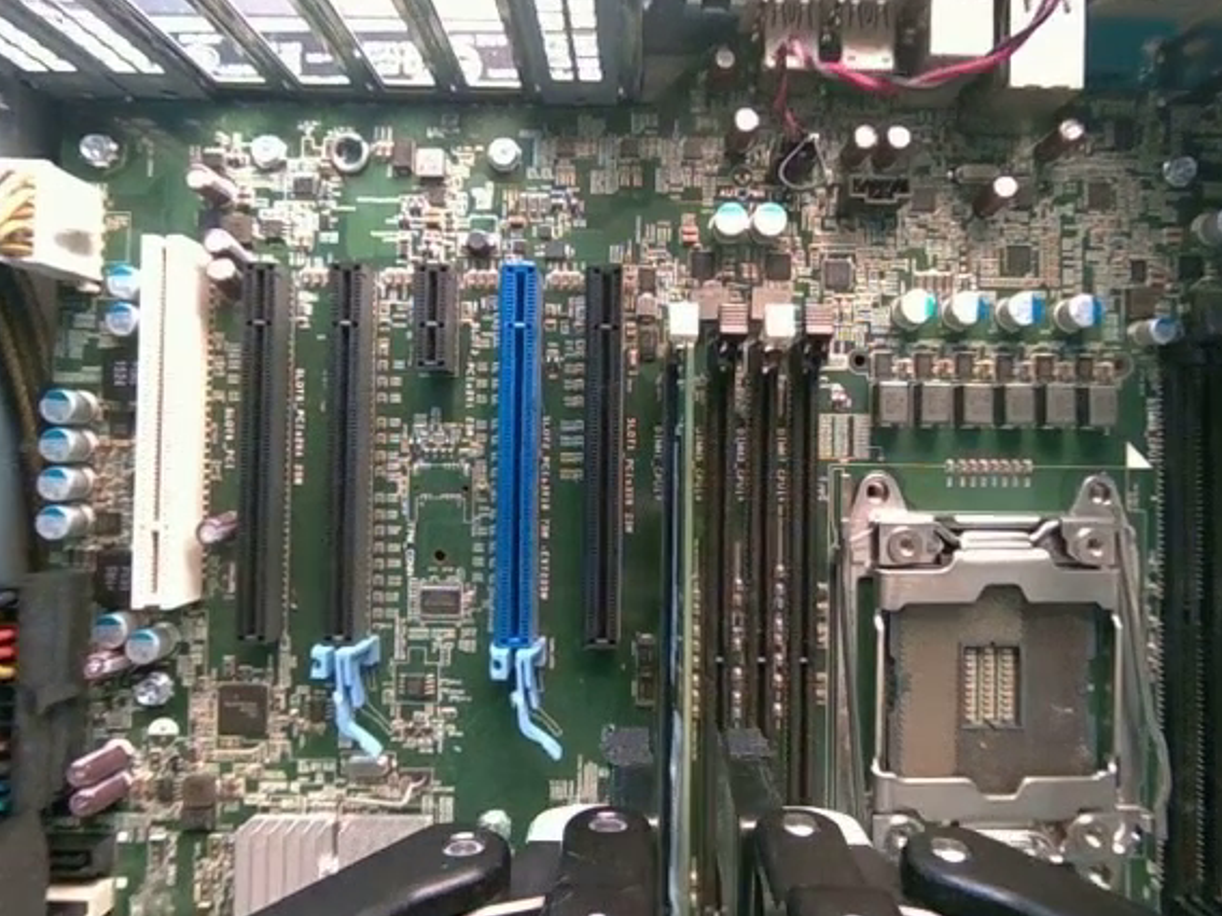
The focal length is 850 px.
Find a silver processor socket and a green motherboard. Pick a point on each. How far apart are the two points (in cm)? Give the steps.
Silver processor socket: at (983, 656), depth ≈ 20.8 cm
Green motherboard: at (455, 162), depth ≈ 21.1 cm
Gap in the image plane ≈ 17.9 cm
Depth gap = 21.1 - 20.8 = 0.3 cm
Straight-line distance = √(gap in the image plane² + depth gap²) = √(17.9² + 0.3²) = 17.9 cm
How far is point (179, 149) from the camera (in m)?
0.209
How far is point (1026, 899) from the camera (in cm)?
8.0
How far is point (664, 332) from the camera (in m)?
0.210
